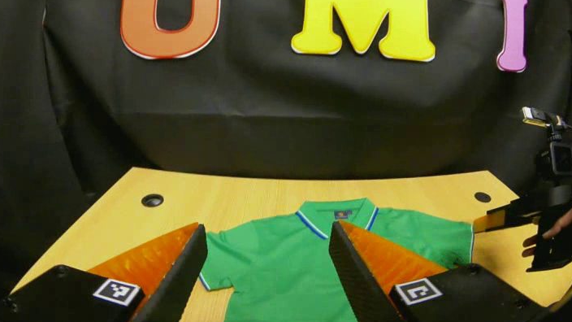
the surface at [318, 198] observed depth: 57.4 cm.
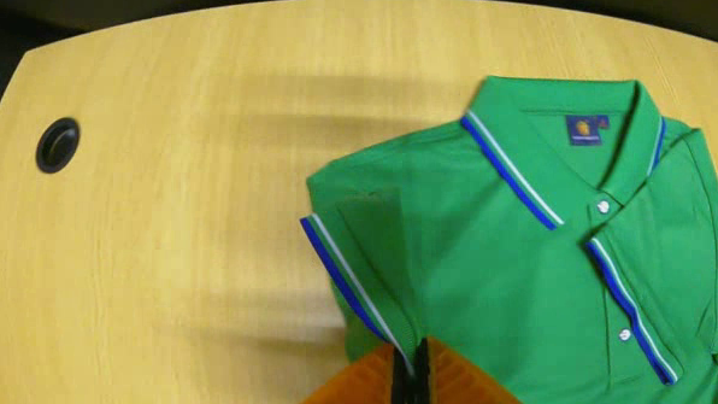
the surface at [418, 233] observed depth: 22.7 cm.
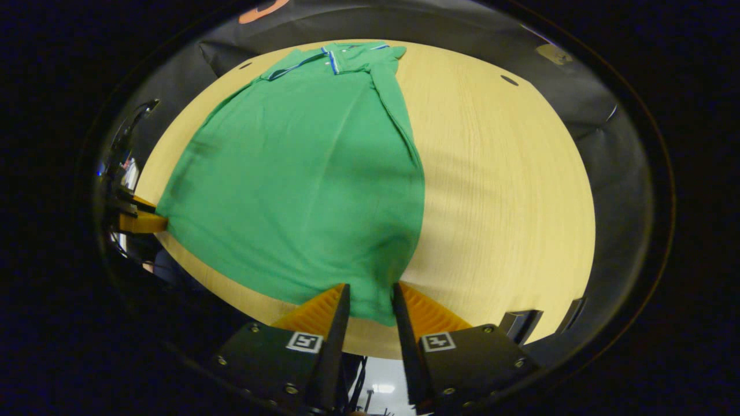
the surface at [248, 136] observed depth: 18.1 cm.
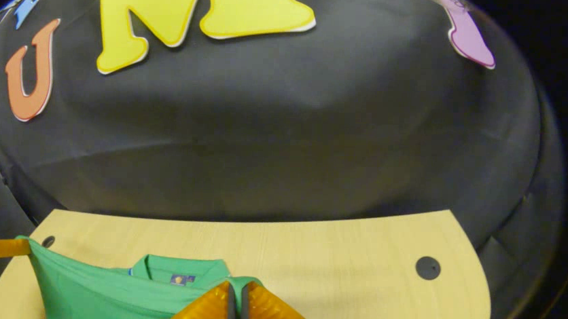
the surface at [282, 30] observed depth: 24.4 cm.
